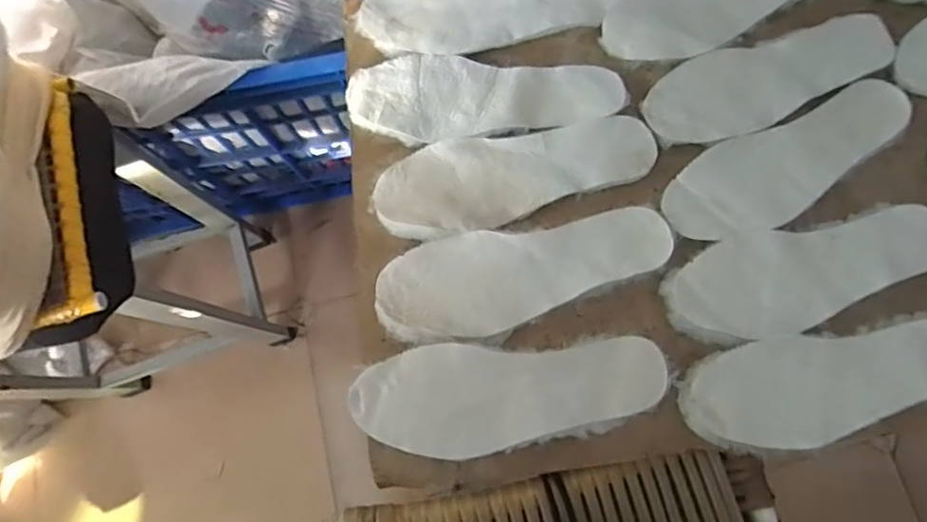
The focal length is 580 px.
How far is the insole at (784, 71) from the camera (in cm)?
56.1
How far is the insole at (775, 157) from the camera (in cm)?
53.5
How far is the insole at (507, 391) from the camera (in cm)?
48.5
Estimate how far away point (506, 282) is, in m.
0.50
